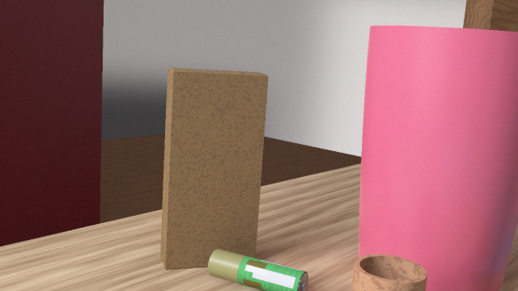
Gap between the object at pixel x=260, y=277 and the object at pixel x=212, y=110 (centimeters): 0.5
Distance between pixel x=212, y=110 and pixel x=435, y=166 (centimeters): 11.3
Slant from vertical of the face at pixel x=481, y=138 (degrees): 3
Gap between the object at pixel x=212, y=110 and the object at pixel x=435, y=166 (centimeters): 5.4
